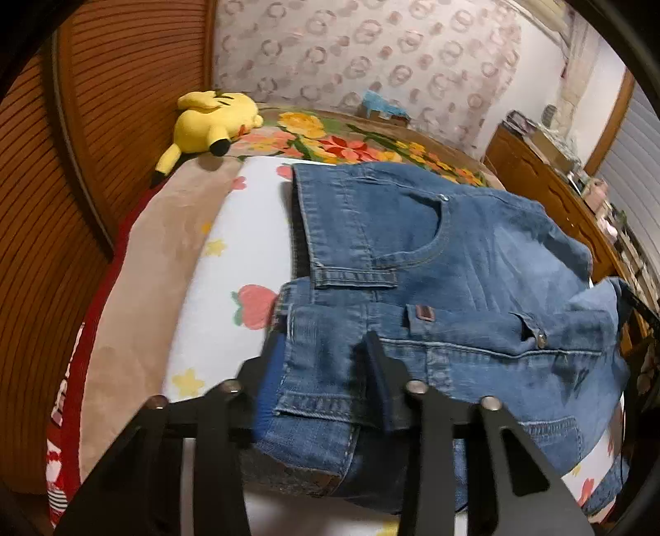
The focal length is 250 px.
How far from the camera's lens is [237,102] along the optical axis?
28.93 inches

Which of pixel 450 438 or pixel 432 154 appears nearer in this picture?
pixel 450 438

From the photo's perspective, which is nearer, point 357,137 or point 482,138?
point 357,137

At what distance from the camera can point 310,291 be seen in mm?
164

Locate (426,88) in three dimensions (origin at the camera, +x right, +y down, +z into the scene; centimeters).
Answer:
(76.7, -141.0, 138.4)

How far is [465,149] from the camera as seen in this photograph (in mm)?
1690

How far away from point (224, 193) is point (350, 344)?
52.3 cm

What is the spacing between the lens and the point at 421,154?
1020 mm

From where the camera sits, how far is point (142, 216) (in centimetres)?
45.2

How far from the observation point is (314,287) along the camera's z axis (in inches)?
6.45

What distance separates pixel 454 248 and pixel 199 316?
0.213 m

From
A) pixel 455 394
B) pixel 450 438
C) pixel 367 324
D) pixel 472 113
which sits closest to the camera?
pixel 450 438

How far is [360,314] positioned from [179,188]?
591 millimetres

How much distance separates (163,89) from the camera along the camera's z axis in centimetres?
47.8

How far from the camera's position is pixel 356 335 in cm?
13.4

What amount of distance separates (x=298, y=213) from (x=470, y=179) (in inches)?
45.44

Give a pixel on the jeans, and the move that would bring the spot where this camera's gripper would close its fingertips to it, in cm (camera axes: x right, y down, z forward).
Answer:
[474, 256], offset (14.3, -5.6, 8.0)

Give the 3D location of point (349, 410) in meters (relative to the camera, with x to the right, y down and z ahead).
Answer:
(0.012, 0.059, 0.103)
